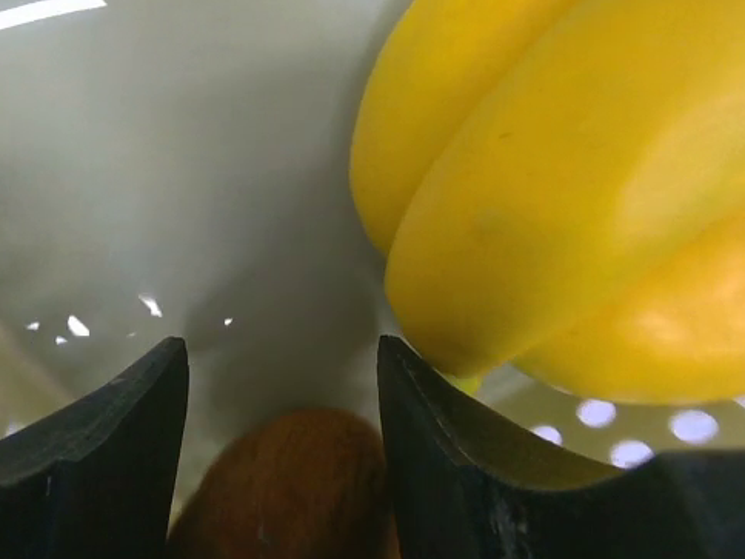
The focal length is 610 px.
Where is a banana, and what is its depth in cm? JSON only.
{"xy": [641, 122], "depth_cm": 7.2}
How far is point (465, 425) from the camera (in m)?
0.089
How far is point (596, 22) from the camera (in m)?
0.078
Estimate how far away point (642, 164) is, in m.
0.072
